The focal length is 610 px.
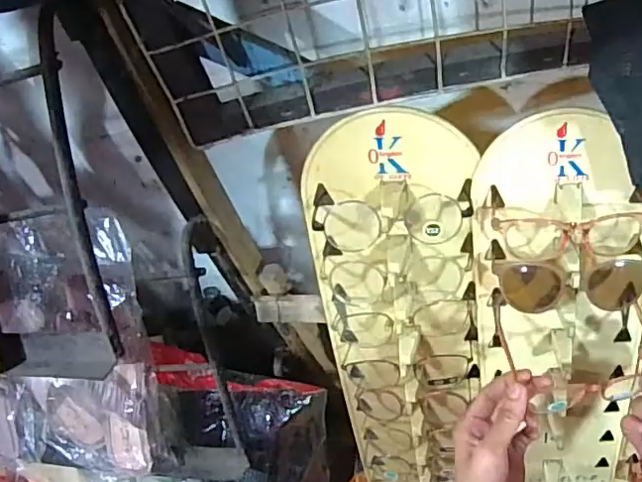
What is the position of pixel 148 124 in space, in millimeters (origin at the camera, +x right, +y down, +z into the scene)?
(-146, -95, 487)

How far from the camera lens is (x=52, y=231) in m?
0.549

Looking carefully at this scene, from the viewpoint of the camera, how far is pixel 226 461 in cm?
62.6

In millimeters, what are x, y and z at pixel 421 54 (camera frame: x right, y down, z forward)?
(75, -150, 473)

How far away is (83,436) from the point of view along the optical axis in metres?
0.651

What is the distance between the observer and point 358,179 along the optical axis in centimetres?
53.4

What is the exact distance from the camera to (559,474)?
0.682 metres

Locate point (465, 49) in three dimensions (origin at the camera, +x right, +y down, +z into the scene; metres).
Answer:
(0.111, -0.157, 0.470)

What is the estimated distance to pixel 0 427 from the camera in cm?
68.4

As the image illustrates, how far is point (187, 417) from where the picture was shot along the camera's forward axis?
761mm

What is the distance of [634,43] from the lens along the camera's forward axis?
1.162ft

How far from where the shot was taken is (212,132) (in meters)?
0.514
